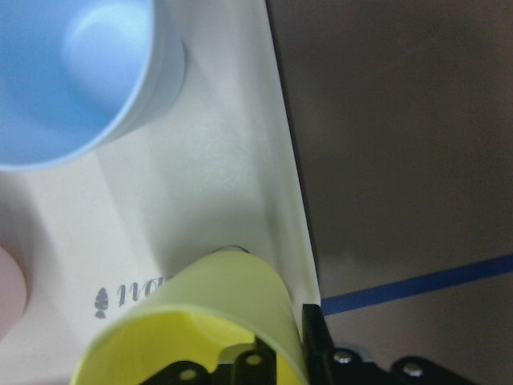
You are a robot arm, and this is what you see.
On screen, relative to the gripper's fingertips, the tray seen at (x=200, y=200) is higher.
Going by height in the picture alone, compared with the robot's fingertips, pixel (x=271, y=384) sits lower.
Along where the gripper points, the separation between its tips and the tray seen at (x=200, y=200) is 30 mm.
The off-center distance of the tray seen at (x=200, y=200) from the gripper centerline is 42 mm to the left.
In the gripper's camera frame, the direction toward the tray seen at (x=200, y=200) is up.
